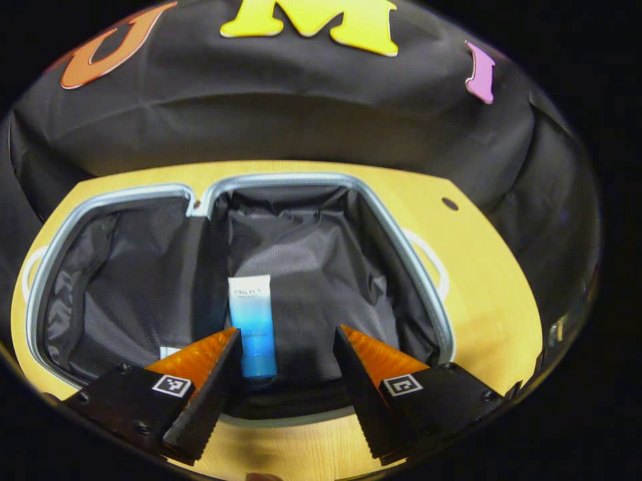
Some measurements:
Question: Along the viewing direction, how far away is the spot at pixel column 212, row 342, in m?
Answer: approximately 0.107 m

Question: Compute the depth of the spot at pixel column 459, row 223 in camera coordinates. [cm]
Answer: approximately 41.3 cm

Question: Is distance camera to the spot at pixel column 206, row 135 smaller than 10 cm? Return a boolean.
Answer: false

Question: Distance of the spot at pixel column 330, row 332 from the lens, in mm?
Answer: approximately 200 mm

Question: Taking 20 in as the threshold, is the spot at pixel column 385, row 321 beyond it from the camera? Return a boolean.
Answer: false

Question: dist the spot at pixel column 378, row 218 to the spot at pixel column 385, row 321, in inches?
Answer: approximately 5.4 in

